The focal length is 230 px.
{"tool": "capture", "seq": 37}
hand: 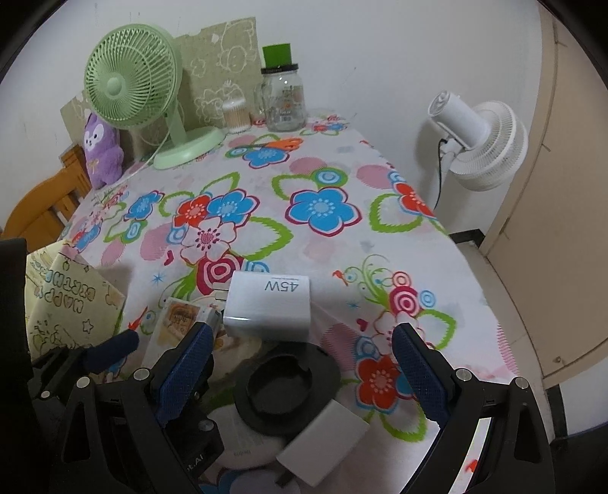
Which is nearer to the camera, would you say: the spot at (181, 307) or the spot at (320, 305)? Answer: spot at (181, 307)
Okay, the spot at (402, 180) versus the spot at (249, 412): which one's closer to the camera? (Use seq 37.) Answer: spot at (249, 412)
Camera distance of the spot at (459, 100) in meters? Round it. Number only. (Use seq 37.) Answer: 0.36
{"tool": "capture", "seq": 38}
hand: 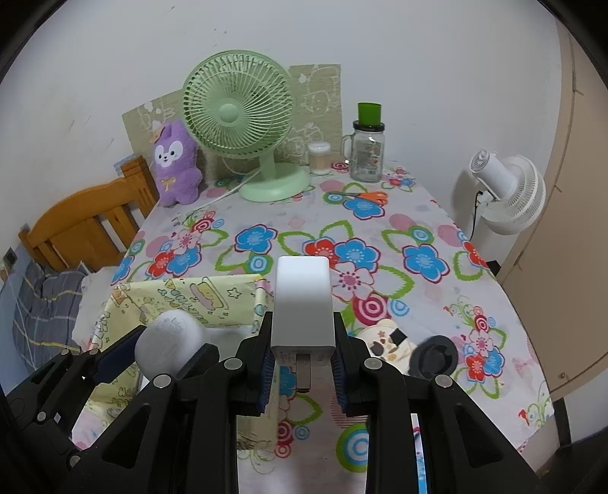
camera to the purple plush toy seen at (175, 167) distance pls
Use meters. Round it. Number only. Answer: 0.47
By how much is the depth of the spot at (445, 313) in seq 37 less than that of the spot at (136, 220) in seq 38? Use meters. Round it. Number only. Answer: 0.49
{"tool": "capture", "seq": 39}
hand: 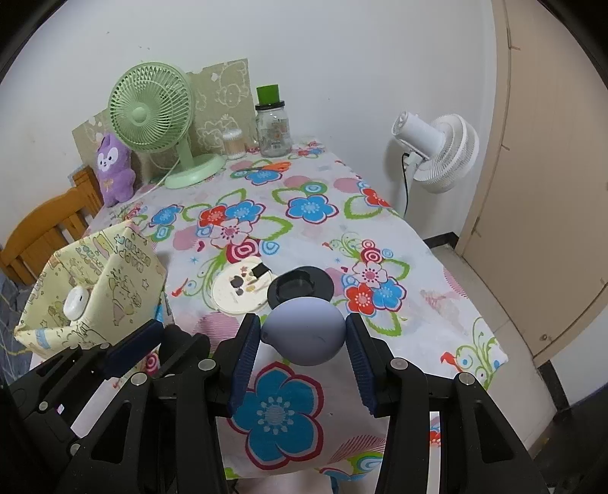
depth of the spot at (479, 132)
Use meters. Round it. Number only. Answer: 0.73
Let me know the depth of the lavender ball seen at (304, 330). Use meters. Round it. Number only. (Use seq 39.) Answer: 0.11
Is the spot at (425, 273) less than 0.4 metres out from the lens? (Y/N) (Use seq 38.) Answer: Y.
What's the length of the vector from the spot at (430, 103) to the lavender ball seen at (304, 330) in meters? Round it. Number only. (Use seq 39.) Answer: 0.93
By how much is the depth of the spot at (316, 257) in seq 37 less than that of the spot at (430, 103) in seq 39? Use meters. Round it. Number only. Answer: 0.42
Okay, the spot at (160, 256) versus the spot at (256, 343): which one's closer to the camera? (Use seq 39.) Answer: spot at (256, 343)
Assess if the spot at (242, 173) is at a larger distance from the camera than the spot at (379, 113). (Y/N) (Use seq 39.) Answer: N.
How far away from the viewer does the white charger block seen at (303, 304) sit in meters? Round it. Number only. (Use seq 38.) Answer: 0.10
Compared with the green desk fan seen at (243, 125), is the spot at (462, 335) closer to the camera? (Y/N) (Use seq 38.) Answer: Y.
